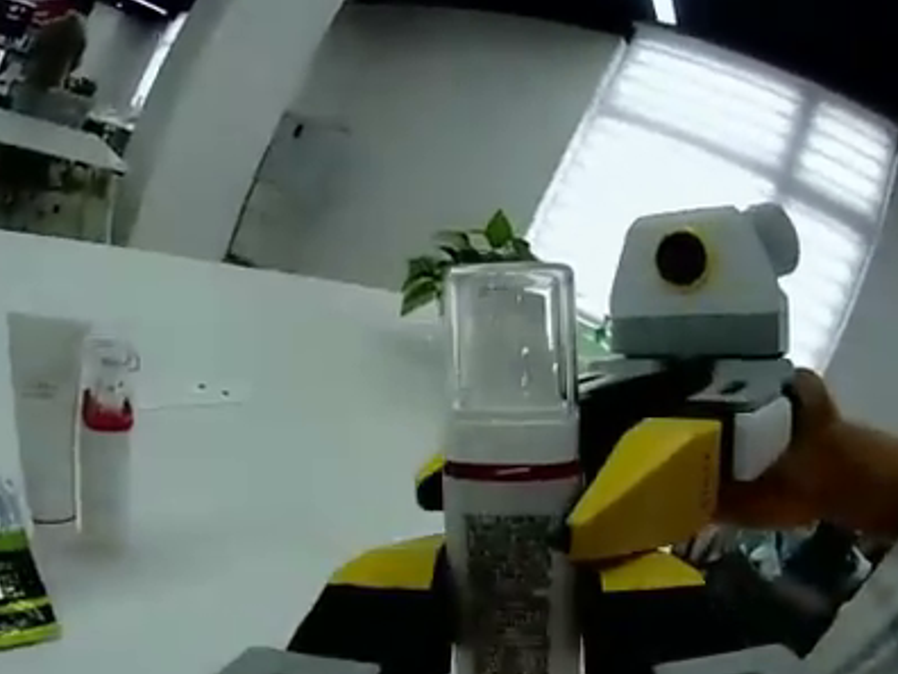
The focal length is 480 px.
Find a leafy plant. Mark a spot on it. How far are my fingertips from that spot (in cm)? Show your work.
Where the fingertips would meet: pixel (499, 505), depth ≈ 12.4 cm
Leafy plant: pixel (495, 243), depth ≈ 114.9 cm
Ahead = object depth - fingertip depth = 114.9 - 12.4 = 102.5 cm
Right of the fingertips ≈ -3.0 cm
Down from the fingertips ≈ -23.5 cm
Straight-line distance = sqrt(ahead^2 + right^2 + down^2) = sqrt(102.5^2 + (-3.0)^2 + (-23.5)^2) = 105.2 cm
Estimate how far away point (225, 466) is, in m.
0.418
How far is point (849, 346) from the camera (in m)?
2.022
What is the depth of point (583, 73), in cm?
255.8
